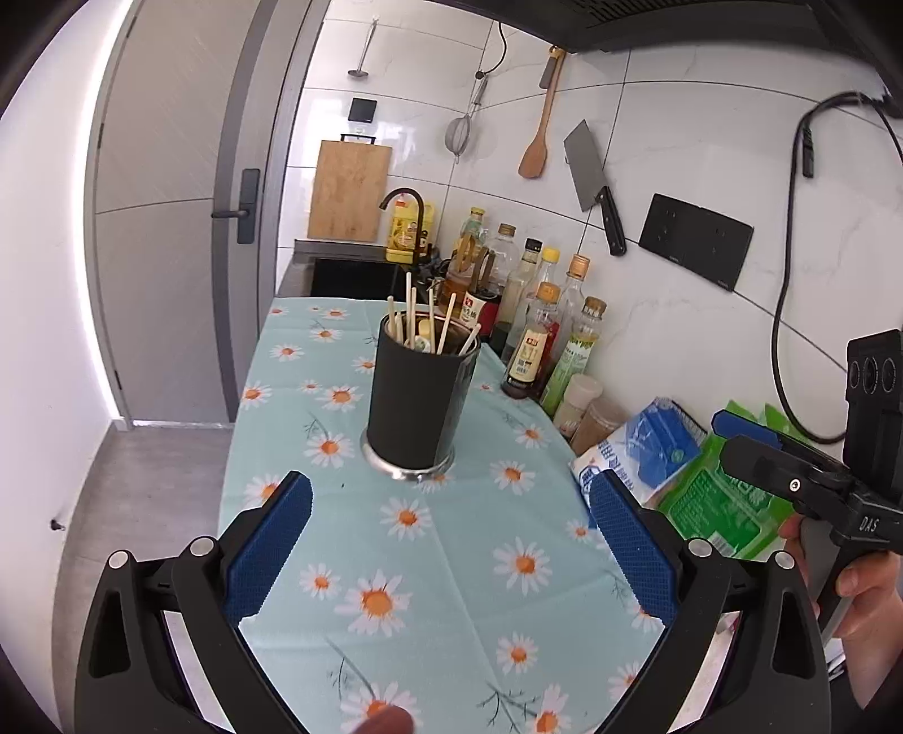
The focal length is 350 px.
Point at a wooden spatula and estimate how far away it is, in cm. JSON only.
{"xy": [534, 159], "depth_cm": 66.6}
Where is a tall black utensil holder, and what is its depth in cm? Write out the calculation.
Location: (418, 396)
Edge pixels: (372, 390), (463, 405)
Size in the image = √((463 - 372)² + (405 - 390)²) = 92 px
True size ≈ 9.9 cm
Distance from the camera = focal length × true size / size in the image = 350 × 9.9 / 92 = 37.7 cm
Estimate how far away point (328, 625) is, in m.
0.225
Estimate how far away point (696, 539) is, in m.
0.068
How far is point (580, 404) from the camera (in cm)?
49.2
